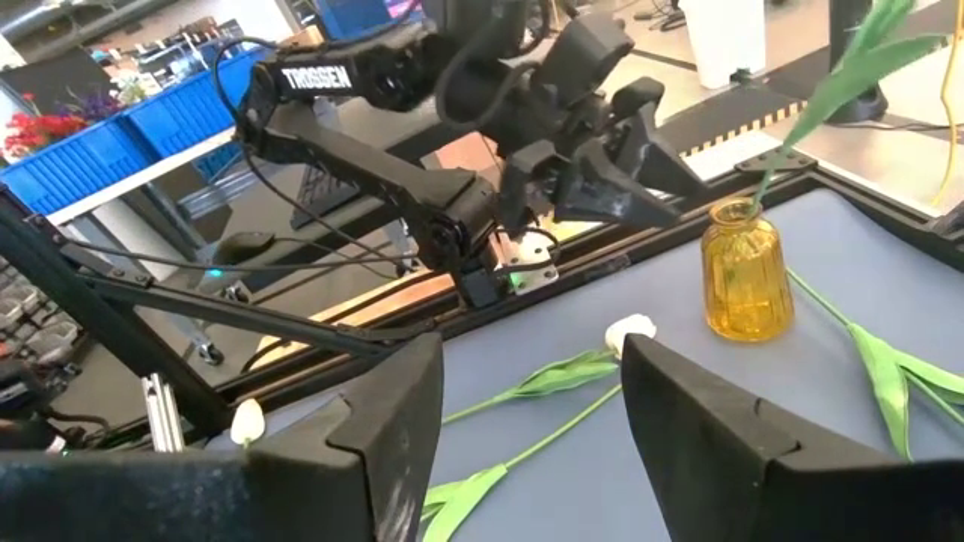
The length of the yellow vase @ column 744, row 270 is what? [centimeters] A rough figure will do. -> ~11 cm
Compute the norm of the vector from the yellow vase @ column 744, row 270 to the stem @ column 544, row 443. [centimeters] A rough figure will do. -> ~20 cm
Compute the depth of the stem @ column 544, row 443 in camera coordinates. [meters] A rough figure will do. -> ~0.39 m
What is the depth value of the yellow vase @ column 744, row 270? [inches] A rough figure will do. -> ~14 in
